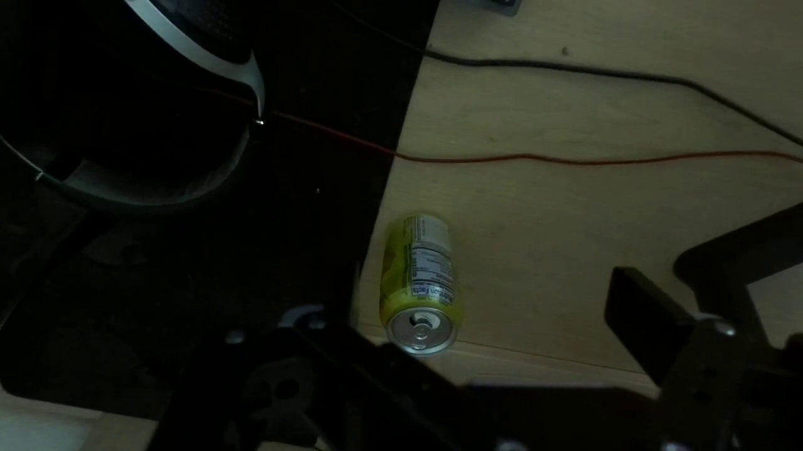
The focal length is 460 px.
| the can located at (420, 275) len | 12.7 centimeters |
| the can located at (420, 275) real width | 6.2 centimeters |
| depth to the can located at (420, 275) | 35.5 centimeters |
